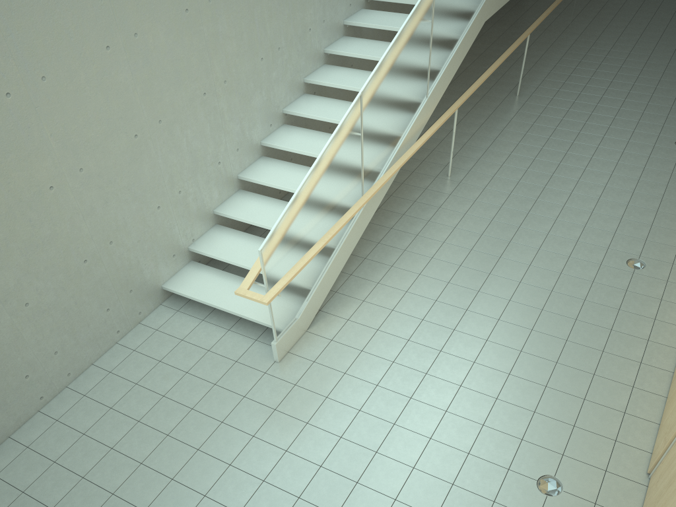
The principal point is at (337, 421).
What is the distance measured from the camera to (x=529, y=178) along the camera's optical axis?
22.9ft

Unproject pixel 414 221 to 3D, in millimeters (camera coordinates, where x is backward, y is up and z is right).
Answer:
(-6510, 2321, 893)

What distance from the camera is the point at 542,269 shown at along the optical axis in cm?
584

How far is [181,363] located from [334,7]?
15.4ft

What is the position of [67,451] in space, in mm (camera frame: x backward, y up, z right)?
(-4606, -245, -2225)

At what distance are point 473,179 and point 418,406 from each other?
3848 mm

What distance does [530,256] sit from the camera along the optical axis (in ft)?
19.6

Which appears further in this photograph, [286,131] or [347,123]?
[286,131]

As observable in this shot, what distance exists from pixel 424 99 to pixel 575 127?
3.11m

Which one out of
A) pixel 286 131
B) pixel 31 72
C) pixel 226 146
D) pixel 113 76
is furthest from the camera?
pixel 286 131

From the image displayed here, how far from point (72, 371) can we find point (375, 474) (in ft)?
9.61

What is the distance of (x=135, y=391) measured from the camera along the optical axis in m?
4.99

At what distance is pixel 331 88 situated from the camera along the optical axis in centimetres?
707

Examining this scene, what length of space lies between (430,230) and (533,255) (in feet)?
3.85

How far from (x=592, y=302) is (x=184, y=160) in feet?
13.7

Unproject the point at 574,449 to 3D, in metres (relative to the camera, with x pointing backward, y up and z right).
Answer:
(-4.38, -0.22, 1.85)

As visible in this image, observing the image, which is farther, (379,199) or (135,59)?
(379,199)

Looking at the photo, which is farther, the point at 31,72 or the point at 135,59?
the point at 135,59

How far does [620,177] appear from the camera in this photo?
22.6ft

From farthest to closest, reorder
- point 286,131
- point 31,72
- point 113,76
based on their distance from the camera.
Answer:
point 286,131 > point 113,76 > point 31,72

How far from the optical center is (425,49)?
551 cm

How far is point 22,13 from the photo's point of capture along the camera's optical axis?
3658mm

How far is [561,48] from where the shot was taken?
382 inches
